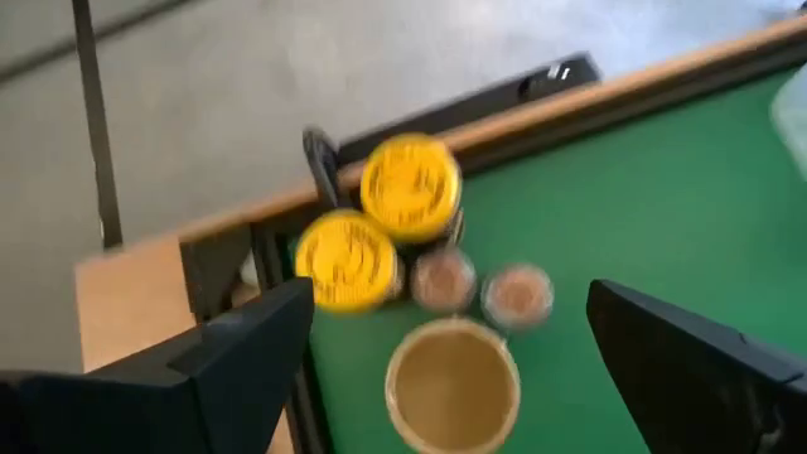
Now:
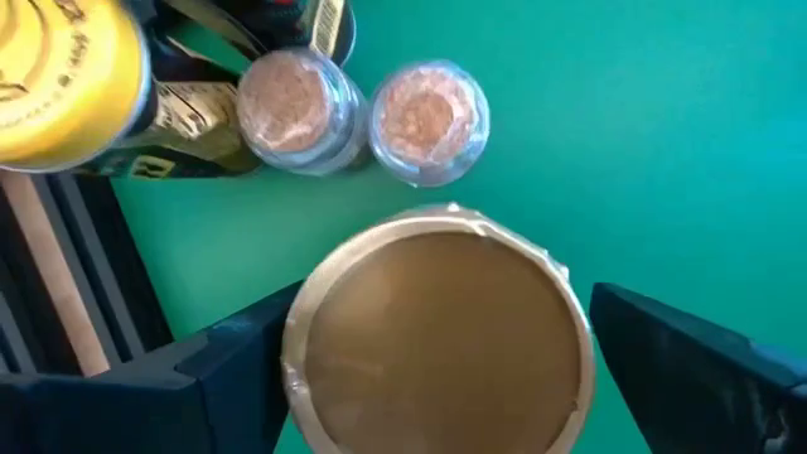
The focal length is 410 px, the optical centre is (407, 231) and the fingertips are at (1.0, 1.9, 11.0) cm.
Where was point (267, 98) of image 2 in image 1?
[433, 277]
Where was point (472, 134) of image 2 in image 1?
[544, 304]
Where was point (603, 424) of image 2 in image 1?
out of view
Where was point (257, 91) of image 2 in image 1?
[428, 272]
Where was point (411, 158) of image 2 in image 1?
[510, 315]
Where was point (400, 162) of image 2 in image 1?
[503, 316]
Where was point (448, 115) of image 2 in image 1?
[531, 294]
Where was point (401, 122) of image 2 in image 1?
[505, 296]
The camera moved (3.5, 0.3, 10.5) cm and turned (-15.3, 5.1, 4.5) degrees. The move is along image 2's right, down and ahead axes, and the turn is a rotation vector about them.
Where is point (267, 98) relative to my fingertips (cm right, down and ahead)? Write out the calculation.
Same point in image 1: (433, 277)
Lens distortion: small
Without the rotation = (433, 277) rotated by (15.3, -5.1, -4.5) degrees = (396, 166)
Parallax in x = 396 - 267 = 129 px
Pixels from centre = 396 - 407 = -11 px
Depth = (focal length * move right - pixels from centre * move ahead) / parallax = (410 * 3.5 - (-11) * 10.5) / 129 = (1435 - (-115.5)) / 129 = 1550.5 / 129 = 12.0 cm
Right of the camera = (x - centre x) * depth / focal length = (267 - 407) * 12.0 / 410 = -4.1 cm
Down from the camera = (y - centre y) * depth / focal length = (98 - 231) * 12.0 / 410 = -3.9 cm
Offset = (right, down, depth) - fingertips = (-4.1, -3.9, 12.0) - (1.0, 1.9, 11.0) = (-5.1, -5.8, 1.0) cm
Would the fingertips close on that exact spot? no
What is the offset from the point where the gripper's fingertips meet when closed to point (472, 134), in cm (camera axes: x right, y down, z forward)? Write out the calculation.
Same point in image 1: (544, 304)
Lens distortion: small
Without the rotation = (544, 304) rotated by (15.3, -5.1, -4.5) degrees = (504, 184)
Parallax in y = 184 - 134 = 50 px
Pixels from centre = 184 - 231 = -47 px
Depth = (focal length * move down - pixels from centre * move ahead) / parallax = (410 * 0.3 - (-47) * 10.5) / 50 = (123 - (-493.5)) / 50 = 616.5 / 50 = 12.3 cm
Right of the camera = (x - centre x) * depth / focal length = (472 - 407) * 12.3 / 410 = 1.9 cm
Down from the camera = (y - centre y) * depth / focal length = (134 - 231) * 12.3 / 410 = -2.9 cm
Offset = (right, down, depth) - fingertips = (1.9, -2.9, 12.3) - (1.0, 1.9, 11.0) = (0.9, -4.8, 1.3) cm
Would the fingertips close on that exact spot? no
